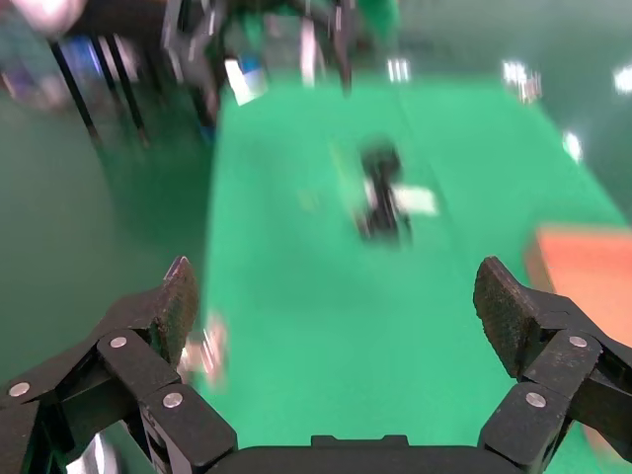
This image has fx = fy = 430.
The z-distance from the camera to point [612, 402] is 9.5 cm.
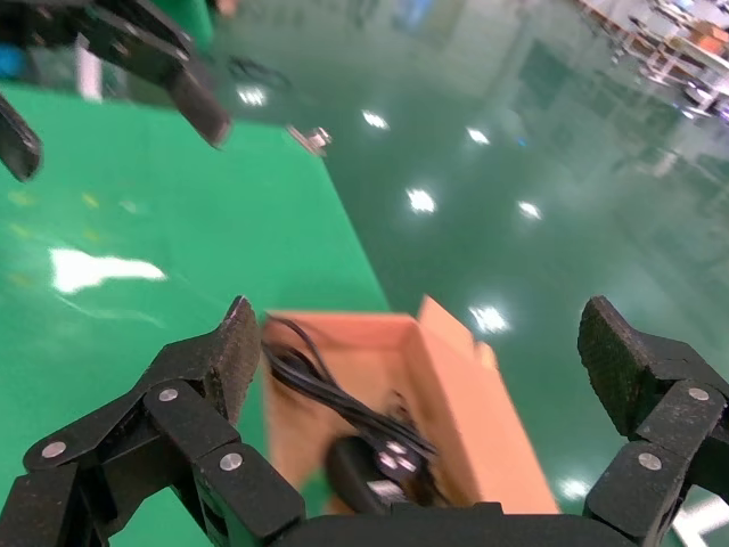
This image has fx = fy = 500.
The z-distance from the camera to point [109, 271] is 55.4 cm.
